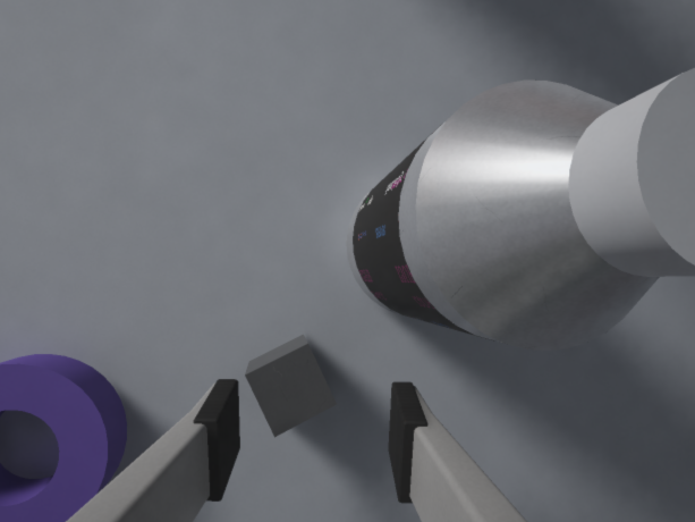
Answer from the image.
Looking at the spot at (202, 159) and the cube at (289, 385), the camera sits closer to the cube at (289, 385).
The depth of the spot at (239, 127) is 17.4 cm.
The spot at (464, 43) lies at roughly 19.4 cm from the camera.
